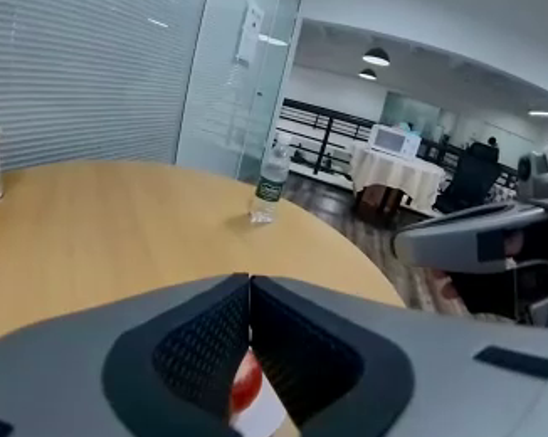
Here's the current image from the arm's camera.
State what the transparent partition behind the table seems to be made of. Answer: Clear glass.
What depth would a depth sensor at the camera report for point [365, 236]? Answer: 2426 mm.
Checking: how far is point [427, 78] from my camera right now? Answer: 3628 mm.
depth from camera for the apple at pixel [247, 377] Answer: 235 mm.
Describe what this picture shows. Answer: A gripper's dark jaws reach over a round wooden-topped table with a bottle and a red, rounded object on it, in an office-like room with glass partitions and a white-clothed table in the background.
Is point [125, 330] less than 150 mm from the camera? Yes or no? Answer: Yes.
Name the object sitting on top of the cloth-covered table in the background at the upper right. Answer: It is a white microwave oven.
